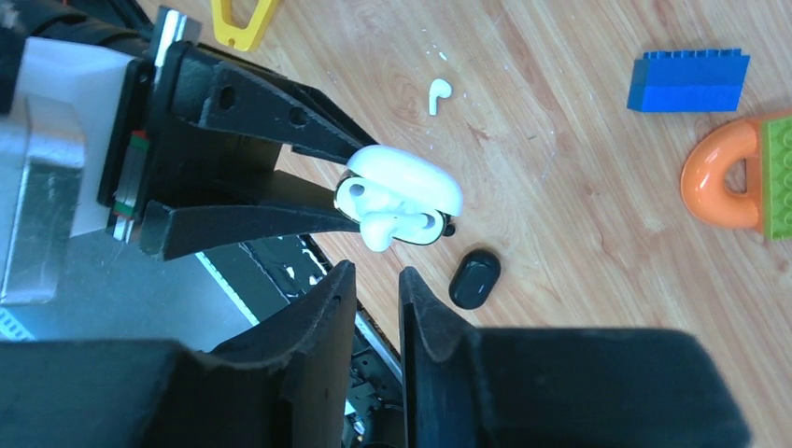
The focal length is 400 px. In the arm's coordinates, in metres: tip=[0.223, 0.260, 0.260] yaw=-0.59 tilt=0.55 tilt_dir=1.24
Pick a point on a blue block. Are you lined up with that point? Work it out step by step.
Blue block: at (653, 98)
Going straight down, the gripper lands at: (390, 238)
Gap right in the picture ≈ 0.170 m
Gap up in the picture ≈ 0.051 m
Picture right, in the arm's axes = (cos(yaw), sin(yaw)) = (cos(-0.59), sin(-0.59)) = (0.831, -0.556)
Picture up, in the arm's axes = (-sin(yaw), cos(yaw)) = (0.556, 0.831)
Move = gap right · picture right + gap up · picture up = 0.170 · (0.831, -0.556) + 0.051 · (0.556, 0.831) = (0.170, -0.052) m
New position = tip + move = (0.223, 0.260) + (0.170, -0.052) = (0.393, 0.208) m
Distance to move = √(0.170² + (-0.052)²) = 0.178 m
Lined up (within 0.02 m)? 0.178 ≥ 0.02, so no
